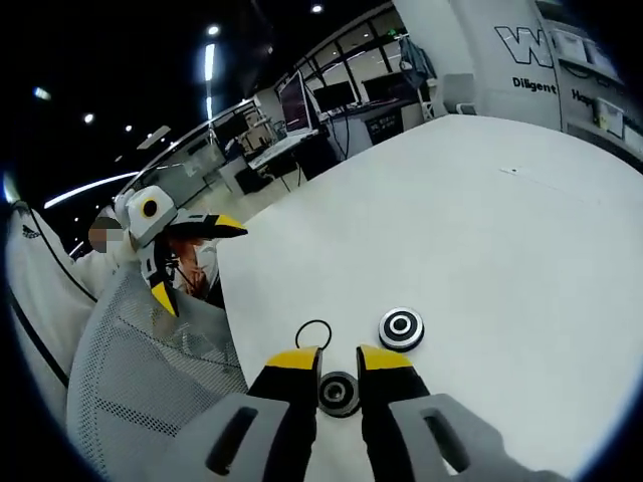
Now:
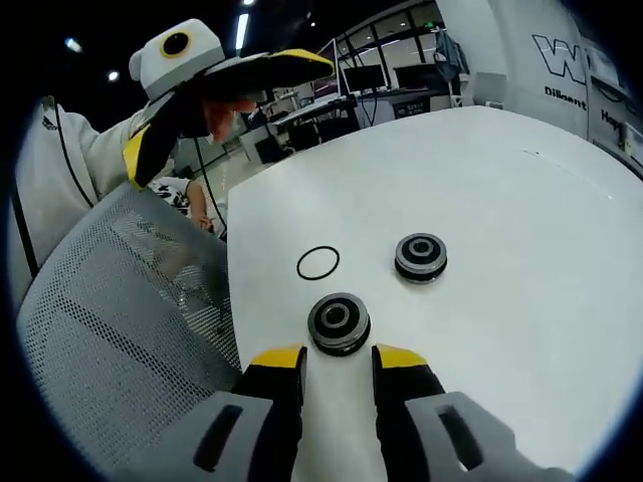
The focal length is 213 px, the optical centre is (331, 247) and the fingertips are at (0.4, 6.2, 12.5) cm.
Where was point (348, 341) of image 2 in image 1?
[346, 410]
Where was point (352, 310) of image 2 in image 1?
[347, 386]
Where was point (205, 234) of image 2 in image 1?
[202, 303]
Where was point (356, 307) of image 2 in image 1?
[350, 384]
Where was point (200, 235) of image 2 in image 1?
[197, 305]
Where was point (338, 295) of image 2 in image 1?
[334, 374]
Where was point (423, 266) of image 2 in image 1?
[404, 342]
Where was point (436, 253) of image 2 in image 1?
[414, 328]
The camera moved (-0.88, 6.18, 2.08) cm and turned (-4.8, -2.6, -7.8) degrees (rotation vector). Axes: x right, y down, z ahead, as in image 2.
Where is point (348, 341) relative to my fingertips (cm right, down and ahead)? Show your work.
In image 1: (346, 410)
Lens distortion: too large to triangulate
Depth ≈ 12.4 cm
Right of the camera ≈ 1.0 cm
Down from the camera ≈ 5.9 cm
From the fingertips = (right, down, depth) - fingertips = (1.0, 5.9, 12.4) - (0.4, 6.2, 12.5) = (0.6, -0.3, -0.1) cm
Would the fingertips close on that exact spot? yes
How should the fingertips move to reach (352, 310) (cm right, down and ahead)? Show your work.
In image 1: (347, 386)
Lens distortion: too large to triangulate
Depth ≈ 13.7 cm
Right of the camera ≈ 1.4 cm
Down from the camera ≈ 4.2 cm
From the fingertips = (right, down, depth) - fingertips = (1.4, 4.2, 13.7) - (0.4, 6.2, 12.5) = (1.0, -2.0, 1.2) cm
Would the fingertips close on that exact spot? no
